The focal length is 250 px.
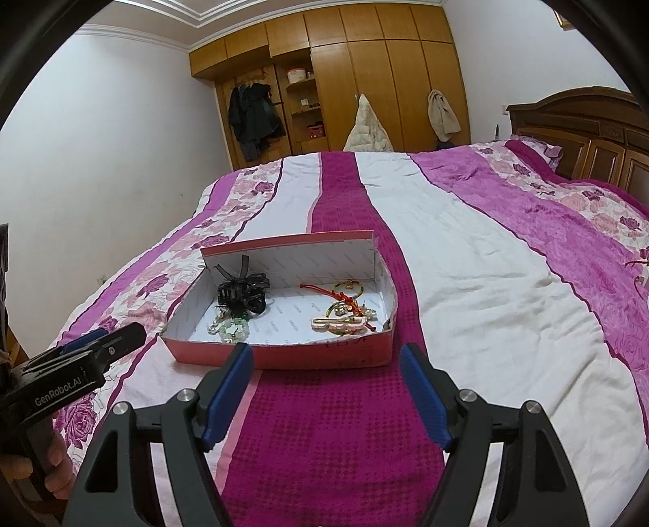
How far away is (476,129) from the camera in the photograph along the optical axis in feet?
6.056

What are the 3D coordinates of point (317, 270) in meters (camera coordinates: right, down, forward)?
(-0.010, -0.016, 0.367)

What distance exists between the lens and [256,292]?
0.337 meters

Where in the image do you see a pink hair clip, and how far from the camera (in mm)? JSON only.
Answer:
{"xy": [343, 322], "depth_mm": 287}

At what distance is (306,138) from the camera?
261.4 centimetres

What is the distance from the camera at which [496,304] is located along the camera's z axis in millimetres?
260

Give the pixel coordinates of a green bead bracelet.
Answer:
(233, 329)

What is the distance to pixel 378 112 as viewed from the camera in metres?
2.043

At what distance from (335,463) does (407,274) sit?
0.273 metres

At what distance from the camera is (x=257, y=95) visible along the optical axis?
2.320m

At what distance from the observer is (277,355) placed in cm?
23.3

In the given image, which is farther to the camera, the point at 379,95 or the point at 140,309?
the point at 379,95

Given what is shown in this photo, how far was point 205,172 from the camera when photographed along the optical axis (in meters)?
2.394

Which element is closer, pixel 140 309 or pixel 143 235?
pixel 140 309

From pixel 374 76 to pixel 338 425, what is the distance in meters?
2.763

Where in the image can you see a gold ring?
[361, 290]

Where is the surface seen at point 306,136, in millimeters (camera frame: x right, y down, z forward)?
(-215, -1730, 2602)

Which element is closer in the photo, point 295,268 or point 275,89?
point 295,268

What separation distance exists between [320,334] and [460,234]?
0.356 m

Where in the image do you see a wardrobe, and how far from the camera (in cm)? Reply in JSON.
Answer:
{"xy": [365, 81], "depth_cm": 186.4}

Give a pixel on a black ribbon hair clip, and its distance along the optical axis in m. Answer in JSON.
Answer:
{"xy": [243, 294], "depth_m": 0.326}

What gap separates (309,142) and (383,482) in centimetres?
289.2
